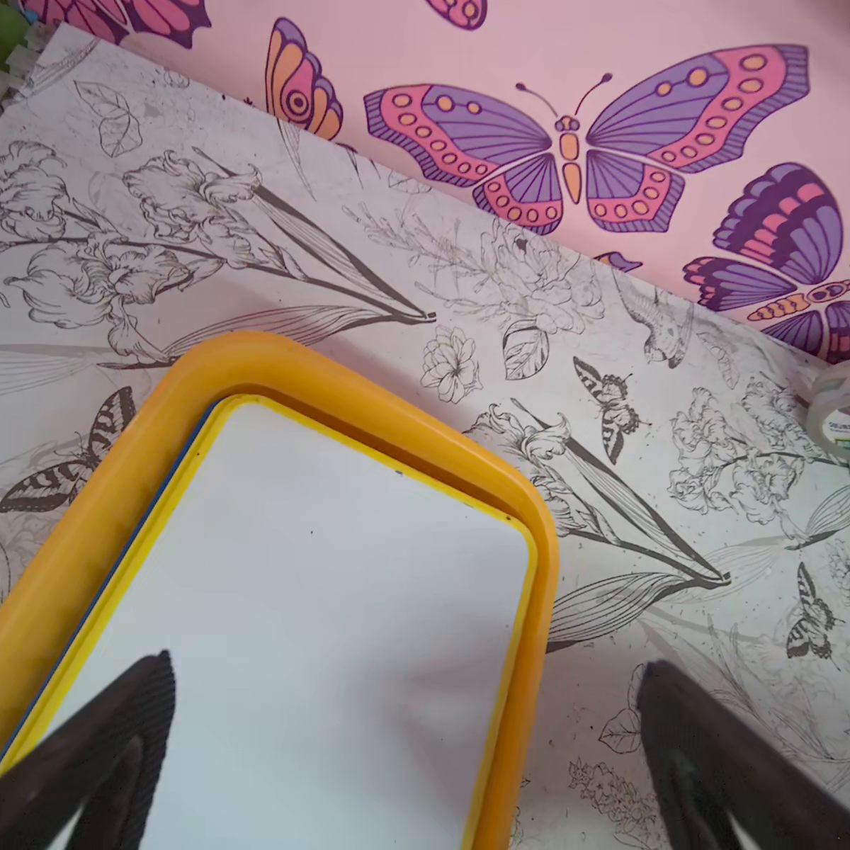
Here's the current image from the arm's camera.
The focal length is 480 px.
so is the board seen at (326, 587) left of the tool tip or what Yes
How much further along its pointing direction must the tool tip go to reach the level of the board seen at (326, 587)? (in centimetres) About 13.7 cm
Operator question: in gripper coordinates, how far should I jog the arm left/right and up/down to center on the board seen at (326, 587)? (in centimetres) 4.6 cm to the left, 11.3 cm down
